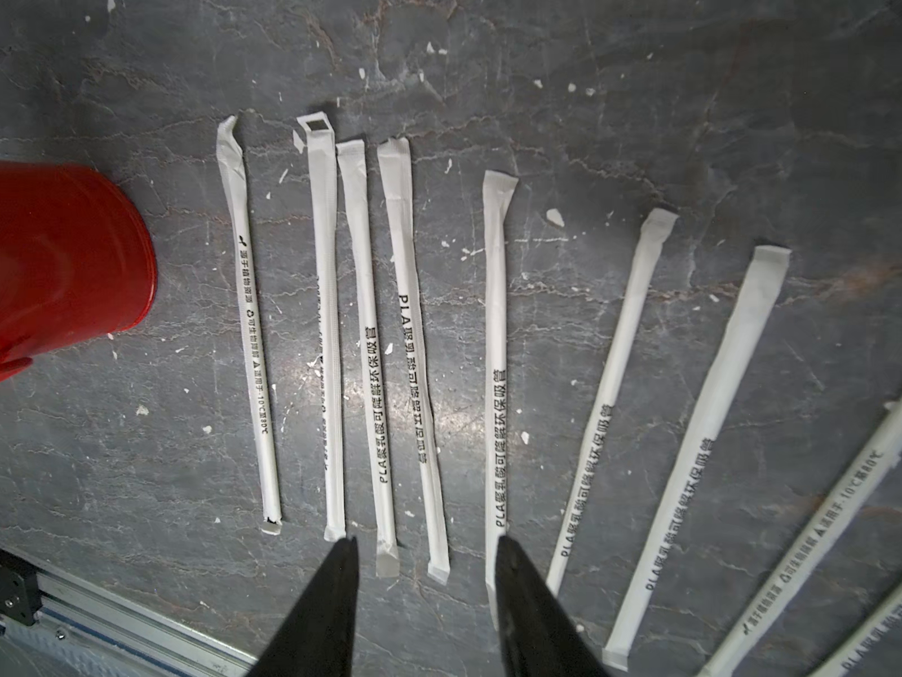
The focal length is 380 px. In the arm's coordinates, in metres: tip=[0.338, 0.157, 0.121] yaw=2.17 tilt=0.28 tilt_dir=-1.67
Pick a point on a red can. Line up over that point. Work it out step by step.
Red can: pixel (31, 250)
Where the gripper would land: (479, 380)
Gap right in the image: about -0.195 m
Gap up in the image: about 0.063 m
Image right, in the arm's axes = (cos(yaw), sin(yaw)) = (cos(2.17), sin(2.17)) = (-0.564, 0.826)
Image up, in the arm's axes = (-sin(yaw), cos(yaw)) = (-0.826, -0.564)
Move = gap right * image right + gap up * image up = -0.195 * (-0.564, 0.826) + 0.063 * (-0.826, -0.564) = (0.058, -0.197) m
Target = tip + move = (0.338, 0.157) + (0.058, -0.197) = (0.396, -0.040) m
Length of the move = sqrt(0.058^2 + (-0.197)^2) = 0.205 m
Lined up to begin with (within 0.02 m)? 0.205 >= 0.02, so no
